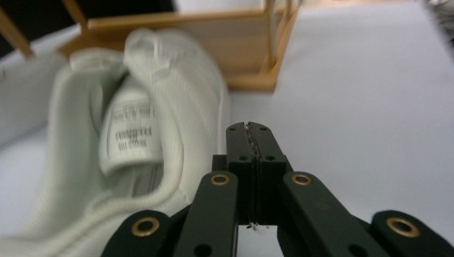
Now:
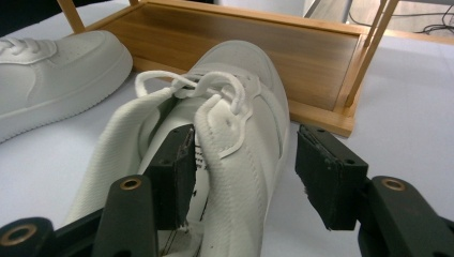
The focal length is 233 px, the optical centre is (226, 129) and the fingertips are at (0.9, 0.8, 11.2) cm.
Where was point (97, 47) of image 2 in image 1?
[41, 67]
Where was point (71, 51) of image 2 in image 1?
[17, 74]
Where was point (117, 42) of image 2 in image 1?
[63, 61]
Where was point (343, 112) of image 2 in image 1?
[267, 73]
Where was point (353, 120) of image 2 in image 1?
[277, 78]
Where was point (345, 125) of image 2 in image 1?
[269, 81]
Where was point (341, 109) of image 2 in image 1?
[265, 71]
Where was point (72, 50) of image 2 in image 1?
[18, 73]
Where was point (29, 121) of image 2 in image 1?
out of view
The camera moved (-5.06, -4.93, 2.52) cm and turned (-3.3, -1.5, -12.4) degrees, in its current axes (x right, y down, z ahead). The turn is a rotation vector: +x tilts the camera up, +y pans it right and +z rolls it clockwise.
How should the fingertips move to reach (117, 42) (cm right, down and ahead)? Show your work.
Same point in image 1: (63, 61)
Lens distortion: small
Corrected for the turn = (63, 61) rotated by (3.3, 1.5, 12.4) degrees = (88, 14)
Parallax in x = 88 − 117 = -29 px
Pixels from centre = 88 − 226 = -138 px
Depth = (focal length × move right − pixels from centre × move ahead) ÷ parallax = (233 × (-5.06) − (-138) × 2.52) ÷ (-29) = (-1178.98 − (-347.76)) ÷ (-29) = -831.22 ÷ (-29) = 28.7 cm
Right of the camera = (x − centre x) × depth ÷ focal length = (117 − 226) × 28.7 ÷ 233 = -13.4 cm
Down from the camera = (y − centre y) × depth ÷ focal length = (42 − 129) × 28.7 ÷ 233 = -10.7 cm
Offset = (right, down, depth) − fingertips = (-13.4, -10.7, 28.7) − (0.9, 0.8, 11.2) = (-14.3, -11.5, 17.5) cm
Is that point where the fingertips would close? no
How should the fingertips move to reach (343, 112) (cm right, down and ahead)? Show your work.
Same point in image 1: (267, 73)
Lens distortion: small
Corrected for the turn = (267, 73) rotated by (3.3, 1.5, 12.4) degrees = (287, 69)
Parallax in x = 287 − 343 = -56 px
Pixels from centre = 287 − 226 = 61 px
Depth = (focal length × move right − pixels from centre × move ahead) ÷ parallax = (233 × (-5.06) − 61 × 2.52) ÷ (-56) = (-1178.98 − 153.72) ÷ (-56) = -1332.7 ÷ (-56) = 23.8 cm
Right of the camera = (x − centre x) × depth ÷ focal length = (343 − 226) × 23.8 ÷ 233 = 12.0 cm
Down from the camera = (y − centre y) × depth ÷ focal length = (112 − 129) × 23.8 ÷ 233 = -1.7 cm
Offset = (right, down, depth) − fingertips = (12.0, -1.7, 23.8) − (0.9, 0.8, 11.2) = (11.1, -2.5, 12.6) cm
Is that point where the fingertips would close? no
